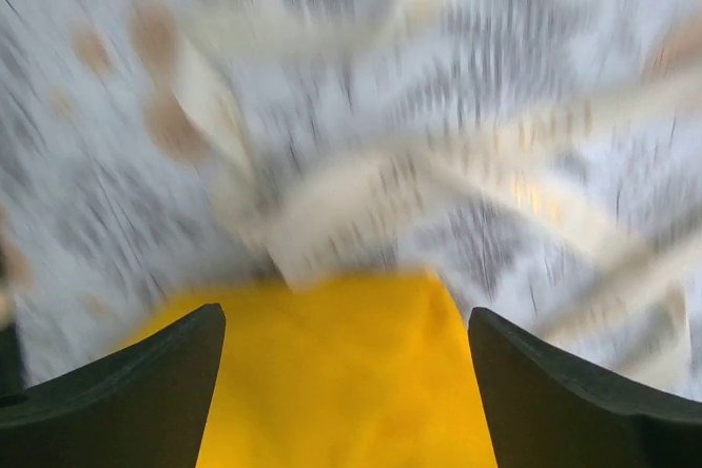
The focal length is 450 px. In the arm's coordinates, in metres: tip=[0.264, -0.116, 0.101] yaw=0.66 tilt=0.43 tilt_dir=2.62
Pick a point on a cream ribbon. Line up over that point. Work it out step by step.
Cream ribbon: at (361, 199)
Where the gripper would land: (382, 208)
Offset right in the picture ~ -0.011 m
Offset up in the picture ~ 0.004 m
Picture right, in the arm's axes = (cos(yaw), sin(yaw)) = (cos(0.66), sin(0.66)) = (0.790, 0.613)
Picture up, in the arm's axes = (-sin(yaw), cos(yaw)) = (-0.613, 0.790)
Move = offset right * picture right + offset up * picture up = -0.011 * (0.790, 0.613) + 0.004 * (-0.613, 0.790) = (-0.011, -0.004) m
Target = tip + move = (0.264, -0.116) + (-0.011, -0.004) = (0.253, -0.120) m
Distance to move = sqrt((-0.011)**2 + (-0.004)**2) = 0.012 m
Lined up before moving (within 0.02 m)? 0.012 < 0.02, so yes
